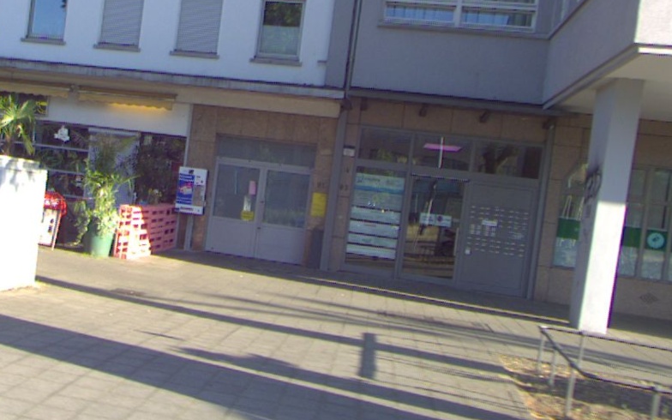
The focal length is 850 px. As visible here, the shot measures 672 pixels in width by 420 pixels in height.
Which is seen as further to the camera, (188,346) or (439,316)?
(439,316)

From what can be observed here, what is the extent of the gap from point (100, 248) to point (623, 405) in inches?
401

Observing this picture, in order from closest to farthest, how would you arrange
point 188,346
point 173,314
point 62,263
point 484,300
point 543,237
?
point 188,346, point 173,314, point 62,263, point 484,300, point 543,237

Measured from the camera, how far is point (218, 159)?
66.4ft

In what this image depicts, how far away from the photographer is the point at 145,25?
1994 cm

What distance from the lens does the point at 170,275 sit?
14.8 m

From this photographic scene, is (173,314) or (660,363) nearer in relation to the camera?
(173,314)

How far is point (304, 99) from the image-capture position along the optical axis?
62.7 ft

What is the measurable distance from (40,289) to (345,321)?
431 cm

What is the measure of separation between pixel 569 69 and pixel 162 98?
8.59 meters

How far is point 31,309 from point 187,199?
10.5 meters

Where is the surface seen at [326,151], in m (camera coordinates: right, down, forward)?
(-0.28, -1.29, 19.77)

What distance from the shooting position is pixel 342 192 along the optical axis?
1976cm

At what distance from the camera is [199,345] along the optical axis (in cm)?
845

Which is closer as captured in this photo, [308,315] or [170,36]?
[308,315]

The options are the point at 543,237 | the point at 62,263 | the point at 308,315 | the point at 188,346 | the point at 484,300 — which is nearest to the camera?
the point at 188,346

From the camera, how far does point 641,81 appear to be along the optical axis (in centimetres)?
1479

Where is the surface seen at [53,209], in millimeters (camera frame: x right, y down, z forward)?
(-5552, -9, 16031)

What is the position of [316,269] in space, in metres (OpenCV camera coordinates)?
(-0.49, 1.30, 19.56)

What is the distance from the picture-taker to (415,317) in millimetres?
13825

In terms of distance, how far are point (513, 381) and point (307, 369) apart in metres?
2.47

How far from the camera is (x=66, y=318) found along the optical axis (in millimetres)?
8764

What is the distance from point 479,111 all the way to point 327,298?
681 centimetres
